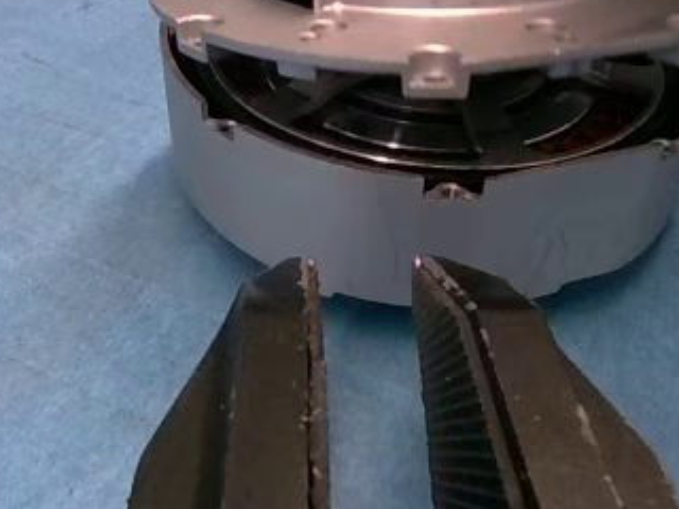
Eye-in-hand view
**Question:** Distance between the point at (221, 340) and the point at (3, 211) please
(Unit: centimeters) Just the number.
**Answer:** 9

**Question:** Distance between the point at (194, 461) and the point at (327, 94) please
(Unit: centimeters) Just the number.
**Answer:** 7

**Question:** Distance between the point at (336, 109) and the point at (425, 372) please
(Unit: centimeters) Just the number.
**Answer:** 4

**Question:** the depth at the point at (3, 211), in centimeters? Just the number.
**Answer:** 15

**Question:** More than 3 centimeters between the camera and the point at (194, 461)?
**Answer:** Yes

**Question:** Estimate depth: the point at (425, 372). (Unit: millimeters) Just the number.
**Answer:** 102

